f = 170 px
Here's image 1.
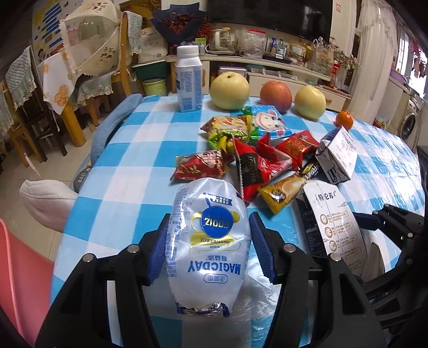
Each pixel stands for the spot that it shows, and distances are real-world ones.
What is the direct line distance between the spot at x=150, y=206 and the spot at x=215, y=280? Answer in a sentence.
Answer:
The actual distance between the spot at x=150, y=206 and the spot at x=215, y=280 is close to 11.5 centimetres.
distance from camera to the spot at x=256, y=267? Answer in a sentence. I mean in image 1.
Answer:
The spot at x=256, y=267 appears at a camera distance of 12.6 centimetres.
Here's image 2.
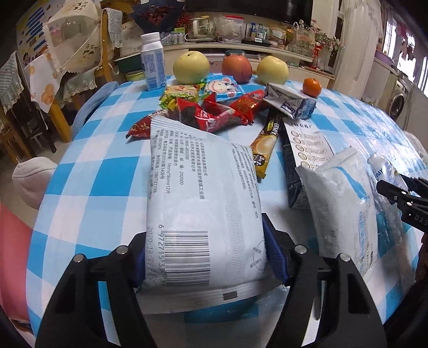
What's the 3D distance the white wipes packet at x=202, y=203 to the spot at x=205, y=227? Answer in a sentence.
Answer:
Going straight from the white wipes packet at x=202, y=203 to the spot at x=205, y=227 covers 1.4 centimetres.
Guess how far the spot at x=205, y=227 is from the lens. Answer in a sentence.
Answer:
Along the camera's viewing axis, the spot at x=205, y=227 is 8.4 centimetres out.
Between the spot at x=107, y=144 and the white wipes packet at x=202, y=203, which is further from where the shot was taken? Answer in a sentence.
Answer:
Checking the white wipes packet at x=202, y=203 against the spot at x=107, y=144, the farther from the camera turns out to be the spot at x=107, y=144.
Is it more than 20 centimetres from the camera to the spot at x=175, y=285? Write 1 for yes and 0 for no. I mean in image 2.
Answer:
0
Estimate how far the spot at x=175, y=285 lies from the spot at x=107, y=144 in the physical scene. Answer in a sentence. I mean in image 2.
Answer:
Going straight from the spot at x=107, y=144 to the spot at x=175, y=285 covers 21.0 centimetres.
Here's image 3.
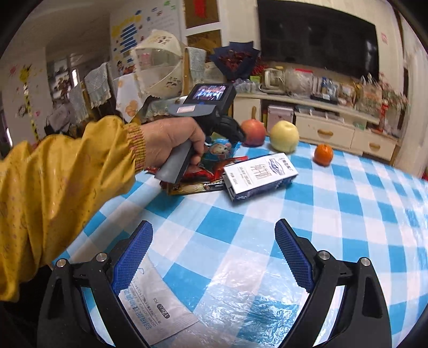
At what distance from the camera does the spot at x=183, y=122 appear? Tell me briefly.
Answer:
The spot at x=183, y=122 sits 20.7 centimetres from the camera.
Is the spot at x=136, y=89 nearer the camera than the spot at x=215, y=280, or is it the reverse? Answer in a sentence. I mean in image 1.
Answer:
Of the spot at x=136, y=89 and the spot at x=215, y=280, nearest the camera position is the spot at x=215, y=280.
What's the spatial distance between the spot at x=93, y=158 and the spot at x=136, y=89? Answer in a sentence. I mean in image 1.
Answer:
The real-world distance between the spot at x=93, y=158 and the spot at x=136, y=89 is approximately 132.4 centimetres.
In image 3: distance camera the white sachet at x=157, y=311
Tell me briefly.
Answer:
The depth of the white sachet at x=157, y=311 is 12.6 centimetres.
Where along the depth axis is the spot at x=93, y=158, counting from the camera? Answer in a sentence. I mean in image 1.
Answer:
Measured from the camera, the spot at x=93, y=158 is 25.5 centimetres away.
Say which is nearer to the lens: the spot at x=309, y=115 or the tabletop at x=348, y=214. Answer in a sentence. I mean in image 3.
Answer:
Of the two, the spot at x=309, y=115 and the tabletop at x=348, y=214, the one nearest the camera is the tabletop at x=348, y=214.
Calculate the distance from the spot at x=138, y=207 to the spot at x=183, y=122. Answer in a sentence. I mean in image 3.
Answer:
distance from the spot at x=138, y=207 to the spot at x=183, y=122 is roughly 17.5 centimetres
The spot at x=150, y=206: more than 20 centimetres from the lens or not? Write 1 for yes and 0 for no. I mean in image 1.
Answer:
0
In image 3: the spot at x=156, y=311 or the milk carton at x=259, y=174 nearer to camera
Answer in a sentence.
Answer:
Of the spot at x=156, y=311 and the milk carton at x=259, y=174, the one in front from the camera's view is the spot at x=156, y=311.
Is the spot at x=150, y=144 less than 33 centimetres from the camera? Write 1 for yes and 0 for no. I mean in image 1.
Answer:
1
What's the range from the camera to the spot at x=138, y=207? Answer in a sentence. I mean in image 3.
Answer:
The distance from the camera to the spot at x=138, y=207 is 27.4 centimetres.
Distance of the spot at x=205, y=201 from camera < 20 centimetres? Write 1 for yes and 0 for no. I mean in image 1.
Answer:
1
